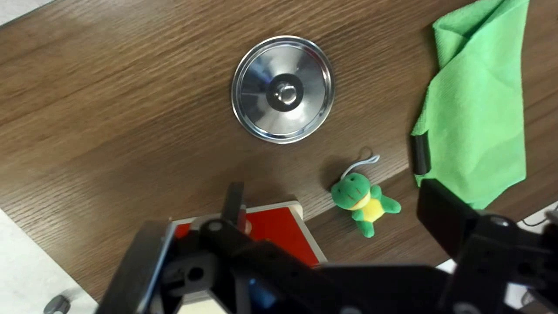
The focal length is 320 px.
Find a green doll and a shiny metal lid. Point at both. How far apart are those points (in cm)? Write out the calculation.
Green doll: pixel (357, 196), depth: about 31.1 cm
Shiny metal lid: pixel (284, 86), depth: about 28.4 cm
Difference across the image: about 12.4 cm
Depth difference = 31.1 - 28.4 = 2.7 cm
Distance = sqrt(difference across the image^2 + depth difference^2) = sqrt(12.4^2 + 2.7^2) = 12.7 cm
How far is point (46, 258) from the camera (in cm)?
100.7
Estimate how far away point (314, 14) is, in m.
0.269
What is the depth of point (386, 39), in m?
0.291
